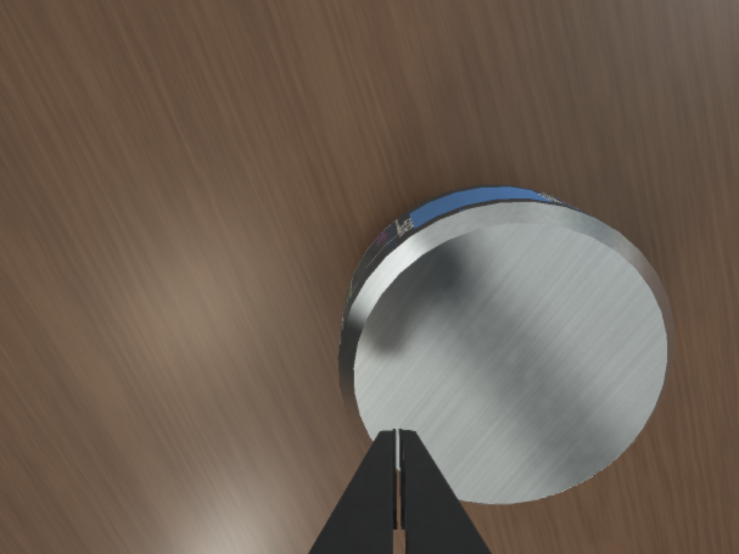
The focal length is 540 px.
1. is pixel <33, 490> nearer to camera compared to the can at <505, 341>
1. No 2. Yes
1. No
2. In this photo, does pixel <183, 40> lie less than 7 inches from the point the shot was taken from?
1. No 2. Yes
2. Yes
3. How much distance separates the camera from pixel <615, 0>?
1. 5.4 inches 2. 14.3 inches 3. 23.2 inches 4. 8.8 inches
1. 5.4 inches
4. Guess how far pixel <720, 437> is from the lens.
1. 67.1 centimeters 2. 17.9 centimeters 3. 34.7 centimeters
2. 17.9 centimeters
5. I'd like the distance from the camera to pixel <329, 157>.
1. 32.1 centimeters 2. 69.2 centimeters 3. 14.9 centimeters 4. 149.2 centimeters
3. 14.9 centimeters
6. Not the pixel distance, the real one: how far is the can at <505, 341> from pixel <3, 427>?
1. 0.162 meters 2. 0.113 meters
1. 0.162 meters
